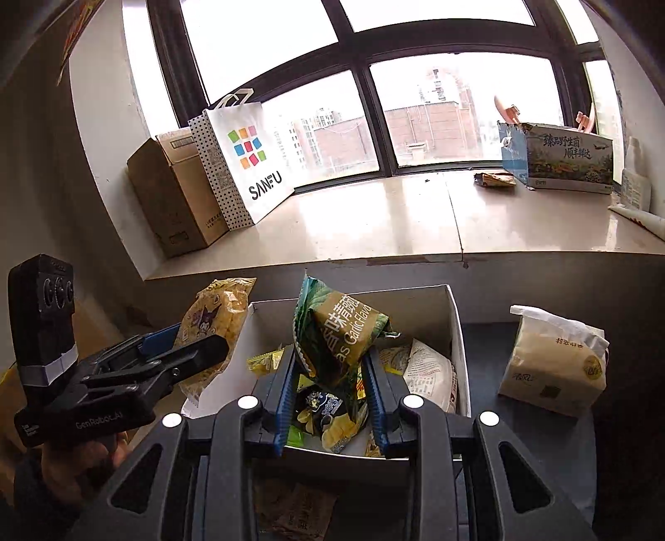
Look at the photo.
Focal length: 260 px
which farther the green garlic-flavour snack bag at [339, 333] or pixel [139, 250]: pixel [139, 250]
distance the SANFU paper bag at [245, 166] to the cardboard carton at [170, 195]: 25.2 centimetres
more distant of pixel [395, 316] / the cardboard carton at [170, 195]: the cardboard carton at [170, 195]
